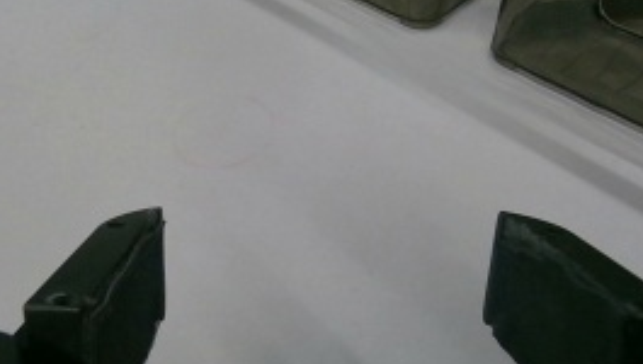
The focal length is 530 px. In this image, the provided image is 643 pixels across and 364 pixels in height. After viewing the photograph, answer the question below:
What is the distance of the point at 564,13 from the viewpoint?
0.607 ft

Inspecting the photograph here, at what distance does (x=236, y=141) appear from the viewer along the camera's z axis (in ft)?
0.648

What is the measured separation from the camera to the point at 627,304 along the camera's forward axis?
6.8cm

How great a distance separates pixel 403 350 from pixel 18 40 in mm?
239

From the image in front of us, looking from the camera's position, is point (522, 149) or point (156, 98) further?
point (156, 98)

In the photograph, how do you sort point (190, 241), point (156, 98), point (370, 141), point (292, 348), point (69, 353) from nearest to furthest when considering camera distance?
point (69, 353) < point (292, 348) < point (190, 241) < point (370, 141) < point (156, 98)

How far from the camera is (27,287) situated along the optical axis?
161 mm

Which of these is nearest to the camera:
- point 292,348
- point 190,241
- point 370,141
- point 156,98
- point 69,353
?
point 69,353

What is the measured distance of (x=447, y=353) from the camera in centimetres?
14.1

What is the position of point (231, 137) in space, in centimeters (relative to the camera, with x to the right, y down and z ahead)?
(-3.4, -1.7, 19.9)

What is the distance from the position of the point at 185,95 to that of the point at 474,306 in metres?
0.139

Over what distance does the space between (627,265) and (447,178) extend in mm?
56

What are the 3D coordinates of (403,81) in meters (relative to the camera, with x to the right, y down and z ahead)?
(0.032, -0.039, 0.212)

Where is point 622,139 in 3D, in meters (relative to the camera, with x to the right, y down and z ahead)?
(0.099, -0.014, 0.184)

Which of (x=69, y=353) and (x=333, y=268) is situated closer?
(x=69, y=353)

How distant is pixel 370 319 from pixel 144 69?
15.2 centimetres

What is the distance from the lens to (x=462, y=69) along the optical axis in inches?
8.42

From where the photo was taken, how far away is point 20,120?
21.5 cm

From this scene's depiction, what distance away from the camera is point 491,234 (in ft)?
0.538

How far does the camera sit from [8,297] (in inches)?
6.28

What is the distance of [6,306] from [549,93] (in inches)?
7.91

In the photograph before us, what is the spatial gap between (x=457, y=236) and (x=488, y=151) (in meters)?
0.037

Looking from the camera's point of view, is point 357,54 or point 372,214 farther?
point 357,54
